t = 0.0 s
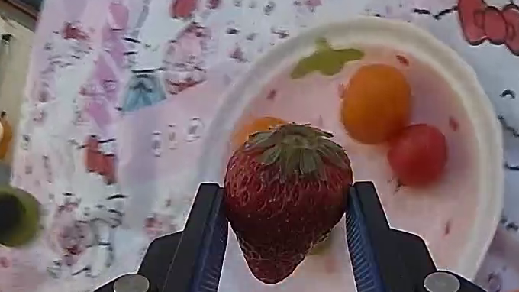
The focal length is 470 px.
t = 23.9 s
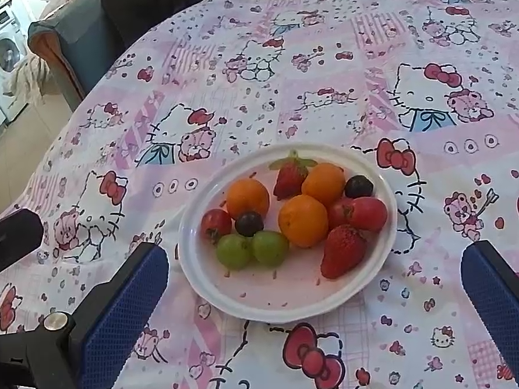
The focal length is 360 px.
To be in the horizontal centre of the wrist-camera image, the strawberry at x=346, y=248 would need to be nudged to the left.
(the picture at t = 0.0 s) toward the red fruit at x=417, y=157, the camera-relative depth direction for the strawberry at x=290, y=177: farther
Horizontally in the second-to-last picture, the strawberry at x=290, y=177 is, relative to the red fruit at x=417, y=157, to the left.
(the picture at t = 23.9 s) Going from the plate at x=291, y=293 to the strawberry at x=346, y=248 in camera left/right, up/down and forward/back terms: 4.4 cm to the right, 4.0 cm up and 0.2 cm back.
